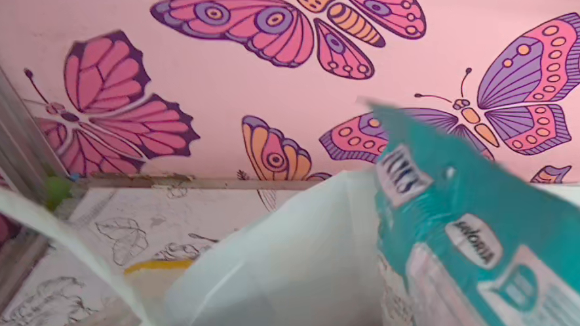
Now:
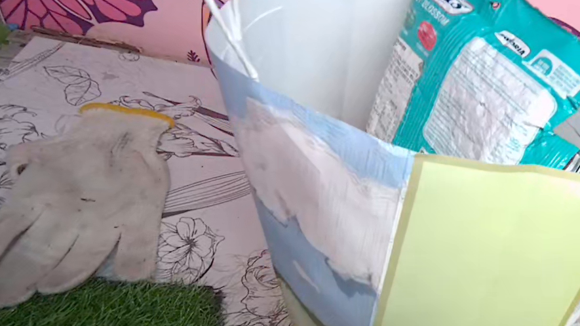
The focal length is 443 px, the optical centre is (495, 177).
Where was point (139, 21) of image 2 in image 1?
[185, 152]
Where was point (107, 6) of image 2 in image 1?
[153, 143]
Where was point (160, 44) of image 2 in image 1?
[210, 168]
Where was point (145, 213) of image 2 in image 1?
out of view
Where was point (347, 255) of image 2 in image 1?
out of view
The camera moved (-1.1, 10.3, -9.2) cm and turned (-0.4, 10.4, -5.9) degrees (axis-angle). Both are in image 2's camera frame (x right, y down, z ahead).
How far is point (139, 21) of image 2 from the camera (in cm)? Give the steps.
Match in image 1: (185, 152)
Lens distortion: small, but non-square pixels can throw off triangulation
Depth ≈ 53.1 cm
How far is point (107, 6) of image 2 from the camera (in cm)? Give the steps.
Match in image 1: (153, 143)
Lens distortion: small, but non-square pixels can throw off triangulation
Depth ≈ 51.3 cm
